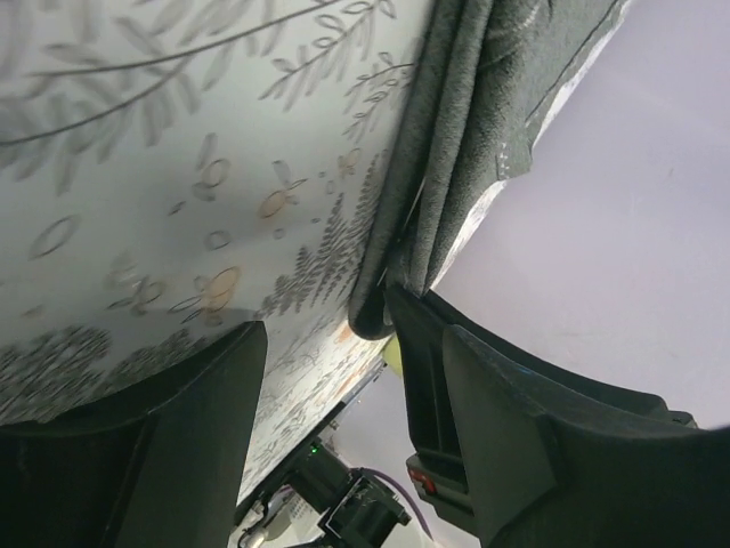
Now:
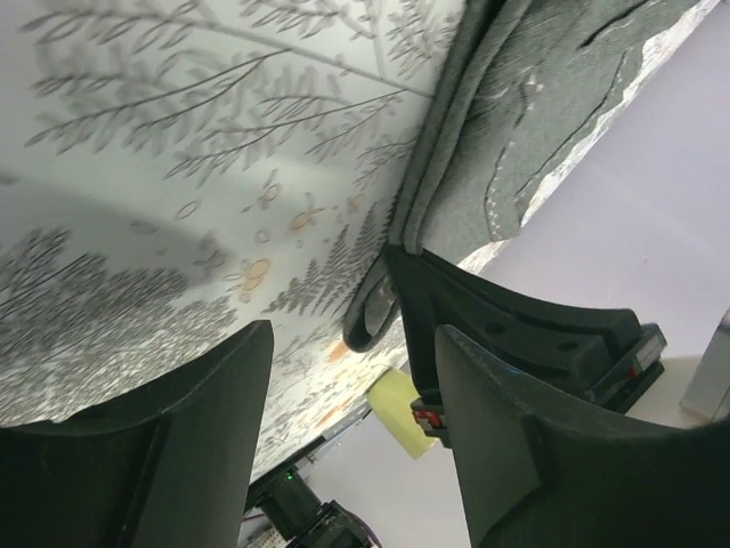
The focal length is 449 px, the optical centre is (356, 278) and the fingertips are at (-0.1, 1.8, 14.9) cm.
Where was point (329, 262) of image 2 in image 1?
[324, 244]
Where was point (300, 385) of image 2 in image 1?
[311, 373]
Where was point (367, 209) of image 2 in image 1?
[367, 166]
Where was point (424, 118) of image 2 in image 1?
[431, 24]
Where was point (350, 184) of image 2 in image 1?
[340, 136]
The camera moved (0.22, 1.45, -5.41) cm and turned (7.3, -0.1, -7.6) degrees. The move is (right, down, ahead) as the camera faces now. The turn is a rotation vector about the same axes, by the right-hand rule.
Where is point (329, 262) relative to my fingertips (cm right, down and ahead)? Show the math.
Match in image 1: (324, 244)
Lens distortion: small
Without the rotation = (324, 244) rotated by (-7.3, 0.1, 7.6) degrees = (326, 297)
Parallax in y = 297 - 262 = 35 px
Pixels from centre = 297 - 278 = 19 px
Depth = (focal length * move down - pixels from centre * move ahead) / parallax = (449 * 1.45 - 19 * (-5.41)) / 35 = (651.05 - (-102.79)) / 35 = 753.84 / 35 = 21.5 cm
Right of the camera = (x - centre x) * depth / focal length = (329 - 356) * 21.5 / 449 = -1.3 cm
Down from the camera = (y - centre y) * depth / focal length = (262 - 278) * 21.5 / 449 = -0.8 cm
From the fingertips = (right, down, depth) - fingertips = (-1.3, -0.8, 21.5) - (-0.1, 1.8, 14.9) = (-1.2, -2.6, 6.6) cm
If I closed now, would that point be between the fingertips? no
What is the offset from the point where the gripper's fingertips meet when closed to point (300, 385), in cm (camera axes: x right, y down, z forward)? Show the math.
Match in image 1: (311, 373)
Lens distortion: small
Without the rotation = (311, 373) rotated by (-7.3, 0.1, 7.6) degrees = (294, 427)
Parallax in y = 427 - 385 = 42 px
Pixels from centre = 427 - 278 = 149 px
Depth = (focal length * move down - pixels from centre * move ahead) / parallax = (449 * 1.45 - 149 * (-5.41)) / 42 = (651.05 - (-806.09)) / 42 = 1457.14 / 42 = 34.7 cm
Right of the camera = (x - centre x) * depth / focal length = (300 - 356) * 34.7 / 449 = -4.3 cm
Down from the camera = (y - centre y) * depth / focal length = (385 - 278) * 34.7 / 449 = 8.3 cm
From the fingertips = (right, down, depth) - fingertips = (-4.3, 8.3, 34.7) - (-0.1, 1.8, 14.9) = (-4.2, 6.5, 19.8) cm
If I closed now, would that point be between the fingertips? no
